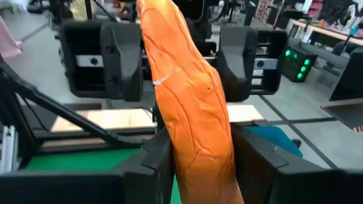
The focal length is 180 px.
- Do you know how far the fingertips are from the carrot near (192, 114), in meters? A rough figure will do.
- 0.03 m
